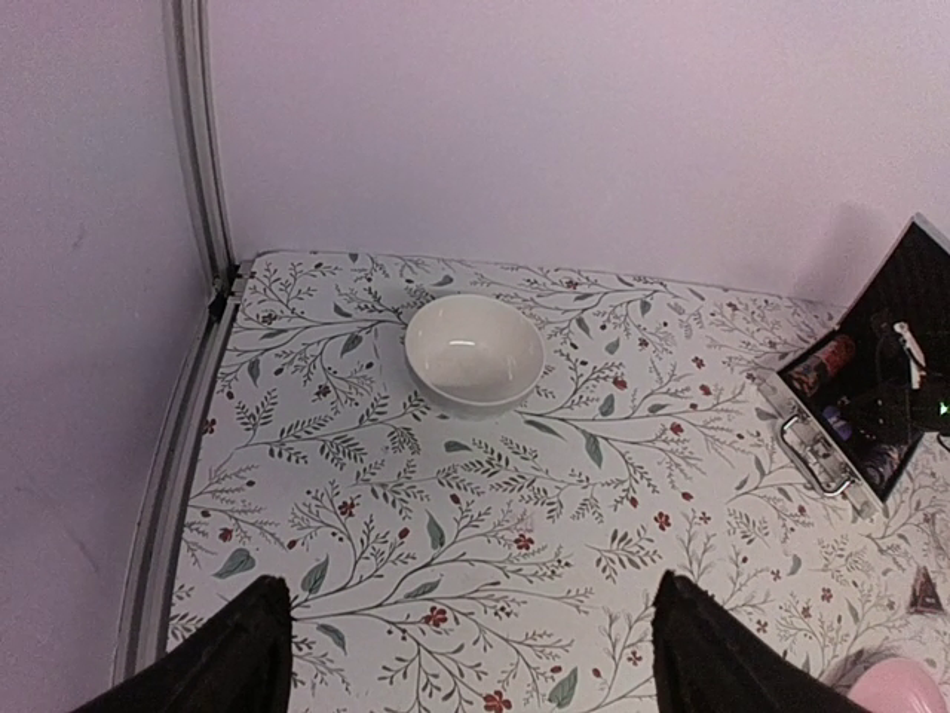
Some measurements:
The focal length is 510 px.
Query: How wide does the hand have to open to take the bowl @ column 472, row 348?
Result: 11.4 cm or so.
